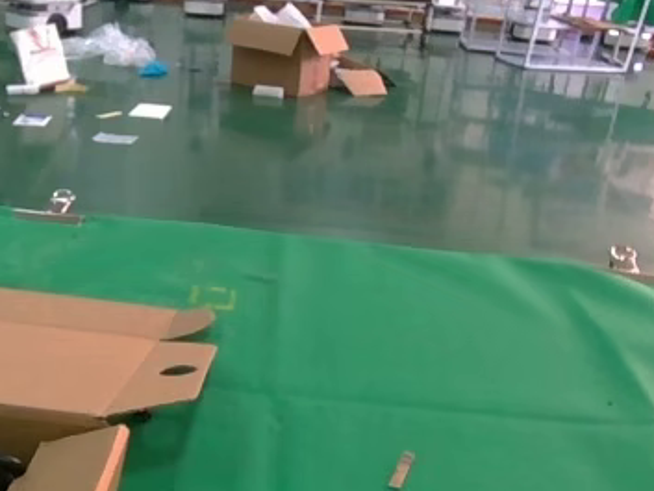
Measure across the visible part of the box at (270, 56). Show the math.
Physical size ≈ 55.1 cm
Opposite edges: (234, 53), (329, 63)
Size in the image = √((329 - 234)² + (63 - 53)²) = 96 px
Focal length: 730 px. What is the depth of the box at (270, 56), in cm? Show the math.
Depth = focal length · physical size / size in the image = 730 · 55.1 / 96 = 419.0 cm
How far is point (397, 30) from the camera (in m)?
5.545
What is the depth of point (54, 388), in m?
0.431
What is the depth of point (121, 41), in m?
4.649
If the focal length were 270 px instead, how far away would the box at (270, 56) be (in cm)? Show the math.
Depth = focal length · physical size / size in the image = 270 · 55.1 / 96 = 155.0 cm
